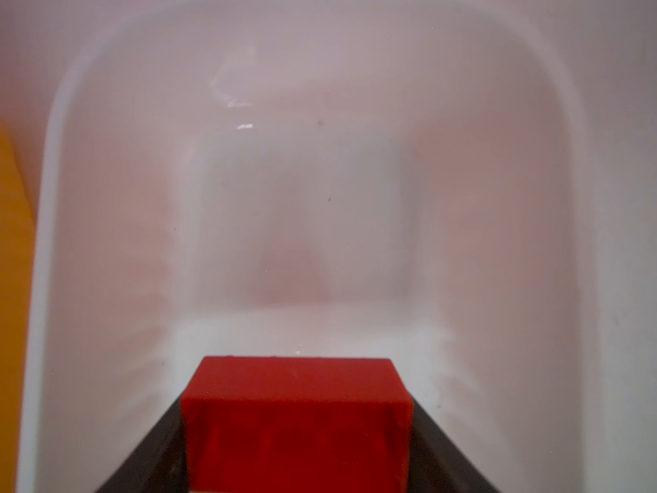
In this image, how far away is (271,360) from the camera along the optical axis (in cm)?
9.1

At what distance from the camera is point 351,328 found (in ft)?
0.467

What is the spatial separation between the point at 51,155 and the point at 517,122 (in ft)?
0.500

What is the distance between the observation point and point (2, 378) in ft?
0.284

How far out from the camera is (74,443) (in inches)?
3.39

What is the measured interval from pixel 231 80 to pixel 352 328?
0.396 ft

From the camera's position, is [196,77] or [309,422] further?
[196,77]

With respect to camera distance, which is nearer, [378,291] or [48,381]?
[48,381]

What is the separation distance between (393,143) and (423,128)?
0.015 metres

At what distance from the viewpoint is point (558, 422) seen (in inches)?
3.56

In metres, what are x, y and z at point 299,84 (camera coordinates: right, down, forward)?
(-0.014, -0.068, 0.122)

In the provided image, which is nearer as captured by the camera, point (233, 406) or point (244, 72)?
point (233, 406)

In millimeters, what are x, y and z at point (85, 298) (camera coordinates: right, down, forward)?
(-88, 18, 88)

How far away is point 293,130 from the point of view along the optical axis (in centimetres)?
14.2

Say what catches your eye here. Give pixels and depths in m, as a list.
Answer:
- red brick (295, 410): 0.073 m

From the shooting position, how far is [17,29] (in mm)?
136

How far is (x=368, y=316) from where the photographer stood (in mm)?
143

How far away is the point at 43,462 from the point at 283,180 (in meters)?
0.133
